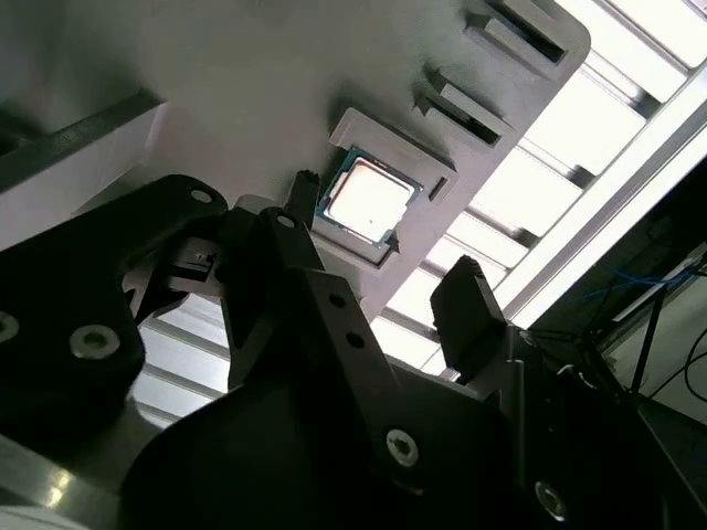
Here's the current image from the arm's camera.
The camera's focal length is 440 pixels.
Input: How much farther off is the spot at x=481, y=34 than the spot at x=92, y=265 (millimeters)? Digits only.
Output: 96
